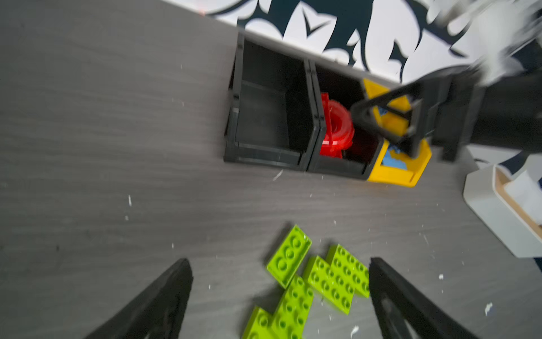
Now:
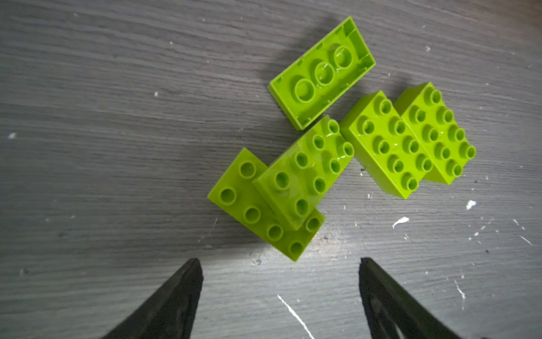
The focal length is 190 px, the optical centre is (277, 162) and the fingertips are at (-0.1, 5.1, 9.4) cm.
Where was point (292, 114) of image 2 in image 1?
[279, 280]
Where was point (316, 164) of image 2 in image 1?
[296, 307]
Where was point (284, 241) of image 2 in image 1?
out of view
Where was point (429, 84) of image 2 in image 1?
[338, 245]
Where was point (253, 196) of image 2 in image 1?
out of view
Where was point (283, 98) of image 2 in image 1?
[273, 272]
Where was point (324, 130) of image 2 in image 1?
[296, 285]
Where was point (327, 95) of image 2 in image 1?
[293, 264]
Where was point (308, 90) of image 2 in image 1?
[284, 264]
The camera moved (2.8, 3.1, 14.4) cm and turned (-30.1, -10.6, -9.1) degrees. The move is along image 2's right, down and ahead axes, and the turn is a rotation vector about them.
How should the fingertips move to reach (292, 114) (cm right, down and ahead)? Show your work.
Match in image 1: (279, 280)
Lens distortion: small, but non-square pixels can throw off triangulation
Depth ≈ 11.1 cm
Right of the camera ≈ 0.9 cm
Down from the camera ≈ -2.6 cm
From the fingertips = (right, down, depth) - fingertips = (0.9, -2.6, 11.1) - (-0.1, 5.1, 9.4) = (1.0, -7.7, 1.7) cm
Is that point where the fingertips would close? no
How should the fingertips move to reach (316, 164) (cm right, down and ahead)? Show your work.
Match in image 1: (296, 307)
Lens distortion: small, but non-square pixels can throw off triangulation
Depth ≈ 10.9 cm
Right of the camera = (x - centre x) * depth / focal length = (316 - 277) * 10.9 / 190 = 2.2 cm
Down from the camera = (y - centre y) * depth / focal length = (164 - 162) * 10.9 / 190 = 0.1 cm
From the fingertips = (right, down, depth) - fingertips = (2.2, 0.1, 10.9) - (-0.1, 5.1, 9.4) = (2.3, -5.0, 1.5) cm
Is that point where the fingertips would close? no
